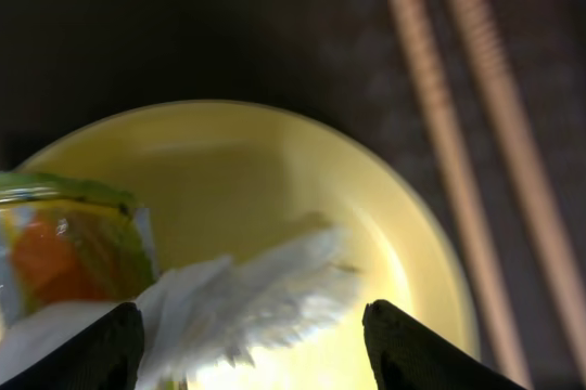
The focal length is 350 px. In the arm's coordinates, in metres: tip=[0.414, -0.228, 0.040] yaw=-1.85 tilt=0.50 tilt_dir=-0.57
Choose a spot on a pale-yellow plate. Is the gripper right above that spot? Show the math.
Pale-yellow plate: at (244, 174)
Where the gripper would land: (235, 291)
Error right in the picture ~ 0.004 m
Error up in the picture ~ 0.042 m
Picture right, in the arm's axes = (cos(yaw), sin(yaw)) = (cos(-1.85), sin(-1.85)) = (-0.276, -0.961)
Picture up, in the arm's axes = (-sin(yaw), cos(yaw)) = (0.961, -0.276)
Move = error right * picture right + error up * picture up = 0.004 * (-0.276, -0.961) + 0.042 * (0.961, -0.276) = (0.039, -0.015) m
Goal = tip + move = (0.414, -0.228) + (0.039, -0.015) = (0.453, -0.243) m
Distance to move = sqrt(0.039**2 + (-0.015)**2) = 0.042 m
Lined up (within 0.02 m)? 0.042 >= 0.02, so no
